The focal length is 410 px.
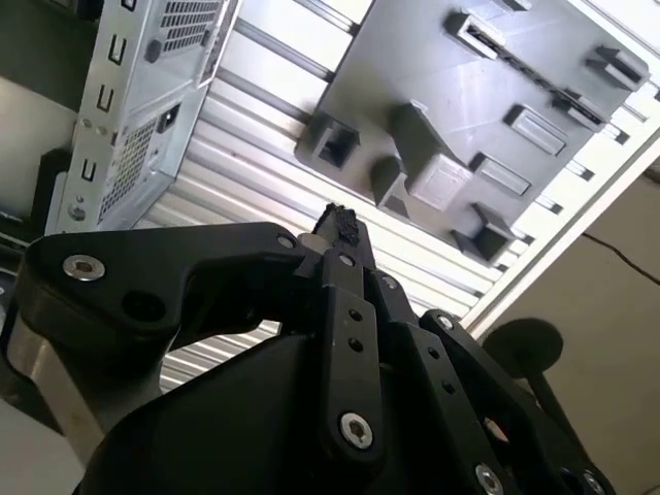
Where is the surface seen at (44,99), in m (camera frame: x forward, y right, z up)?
(0.192, -0.135, 0.070)

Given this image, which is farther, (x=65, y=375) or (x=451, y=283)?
(x=451, y=283)

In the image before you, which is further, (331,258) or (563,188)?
(563,188)

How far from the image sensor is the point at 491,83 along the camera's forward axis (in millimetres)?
325

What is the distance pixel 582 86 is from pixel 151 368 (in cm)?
37.8

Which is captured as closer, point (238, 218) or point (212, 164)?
point (212, 164)

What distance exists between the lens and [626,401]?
180.2cm

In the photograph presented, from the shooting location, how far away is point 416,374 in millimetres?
84

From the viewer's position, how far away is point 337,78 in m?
0.328

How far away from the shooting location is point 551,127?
33.5 cm

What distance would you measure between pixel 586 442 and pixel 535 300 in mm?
1017

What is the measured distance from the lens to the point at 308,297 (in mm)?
106

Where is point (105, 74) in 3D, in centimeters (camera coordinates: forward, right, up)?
(17.2, -9.5, 7.3)

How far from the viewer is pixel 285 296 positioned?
0.355 ft

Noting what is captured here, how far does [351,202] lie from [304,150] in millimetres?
68

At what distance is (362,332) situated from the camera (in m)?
0.087

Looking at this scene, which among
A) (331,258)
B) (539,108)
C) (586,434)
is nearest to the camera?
(331,258)

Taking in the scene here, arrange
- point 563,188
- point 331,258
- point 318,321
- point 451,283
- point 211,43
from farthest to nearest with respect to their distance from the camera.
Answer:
point 451,283 > point 563,188 > point 211,43 > point 331,258 > point 318,321

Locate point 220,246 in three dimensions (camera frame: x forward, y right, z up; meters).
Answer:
(0.093, -0.025, 0.000)

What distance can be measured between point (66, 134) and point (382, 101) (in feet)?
0.754

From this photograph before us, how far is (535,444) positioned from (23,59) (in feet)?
0.903

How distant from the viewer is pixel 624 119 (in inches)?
13.65

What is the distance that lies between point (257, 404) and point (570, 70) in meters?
0.363
